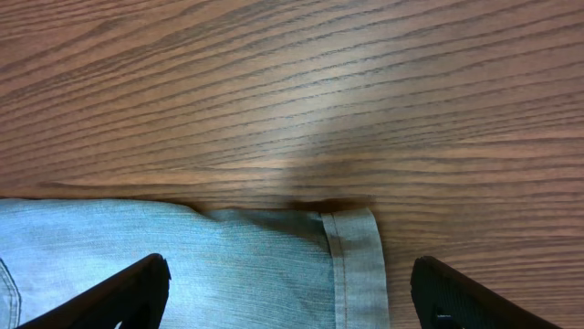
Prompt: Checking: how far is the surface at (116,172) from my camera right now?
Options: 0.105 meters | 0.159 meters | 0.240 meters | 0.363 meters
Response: 0.240 meters

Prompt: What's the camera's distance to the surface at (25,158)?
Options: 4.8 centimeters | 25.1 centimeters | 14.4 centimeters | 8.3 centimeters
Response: 25.1 centimeters

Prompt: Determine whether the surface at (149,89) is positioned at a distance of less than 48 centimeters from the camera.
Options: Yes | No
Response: Yes

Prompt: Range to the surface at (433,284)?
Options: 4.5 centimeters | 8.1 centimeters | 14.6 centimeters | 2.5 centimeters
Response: 8.1 centimeters

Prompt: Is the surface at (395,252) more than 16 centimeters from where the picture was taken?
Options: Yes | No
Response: Yes

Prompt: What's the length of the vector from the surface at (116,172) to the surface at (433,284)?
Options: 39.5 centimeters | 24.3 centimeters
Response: 24.3 centimeters

